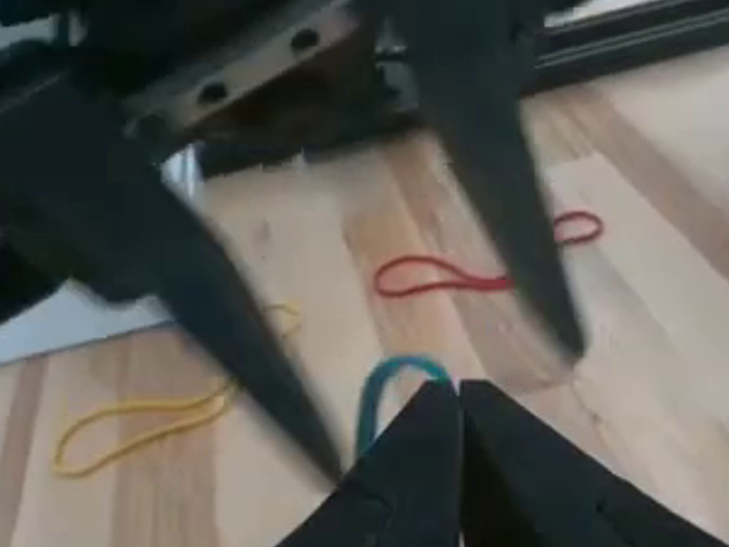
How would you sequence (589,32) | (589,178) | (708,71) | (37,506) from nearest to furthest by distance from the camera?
1. (37,506)
2. (589,178)
3. (708,71)
4. (589,32)

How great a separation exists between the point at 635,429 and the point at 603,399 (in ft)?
0.07

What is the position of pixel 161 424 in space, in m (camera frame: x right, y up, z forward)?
(-0.098, -0.073, 0.385)

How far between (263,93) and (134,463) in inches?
10.16

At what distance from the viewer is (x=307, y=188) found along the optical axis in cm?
54.6

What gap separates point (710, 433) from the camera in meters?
0.32

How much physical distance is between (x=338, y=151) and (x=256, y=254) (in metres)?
0.13

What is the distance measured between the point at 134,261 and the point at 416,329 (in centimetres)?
28.6

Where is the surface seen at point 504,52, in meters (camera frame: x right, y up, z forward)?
(0.023, 0.036, 0.127)

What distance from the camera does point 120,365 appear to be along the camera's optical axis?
0.42 meters

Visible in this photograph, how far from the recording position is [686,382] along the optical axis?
343 mm

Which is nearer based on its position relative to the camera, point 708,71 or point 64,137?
point 64,137

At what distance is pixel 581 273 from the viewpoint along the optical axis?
41.6 cm

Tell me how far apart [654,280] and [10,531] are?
0.33m

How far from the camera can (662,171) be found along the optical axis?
48.2 cm

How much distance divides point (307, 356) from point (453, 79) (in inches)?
11.44

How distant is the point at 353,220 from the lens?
0.50m

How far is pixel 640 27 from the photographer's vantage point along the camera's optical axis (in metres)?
0.62

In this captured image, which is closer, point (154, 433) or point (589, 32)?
point (154, 433)

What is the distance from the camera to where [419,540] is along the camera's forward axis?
63mm

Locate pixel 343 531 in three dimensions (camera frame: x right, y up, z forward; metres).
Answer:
(-0.002, -0.021, 0.065)

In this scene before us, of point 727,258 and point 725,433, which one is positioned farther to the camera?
point 727,258

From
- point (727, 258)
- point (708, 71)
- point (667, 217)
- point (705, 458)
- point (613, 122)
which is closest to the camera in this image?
point (705, 458)
